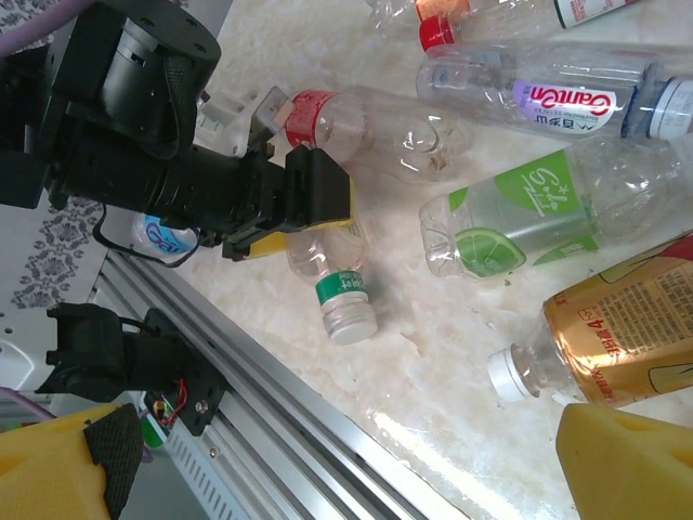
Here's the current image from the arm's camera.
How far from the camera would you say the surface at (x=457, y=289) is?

320mm

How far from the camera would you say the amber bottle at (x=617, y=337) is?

197mm

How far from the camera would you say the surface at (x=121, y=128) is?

216mm

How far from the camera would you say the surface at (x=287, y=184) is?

289mm

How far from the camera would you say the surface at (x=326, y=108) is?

370mm

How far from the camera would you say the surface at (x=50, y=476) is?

67mm

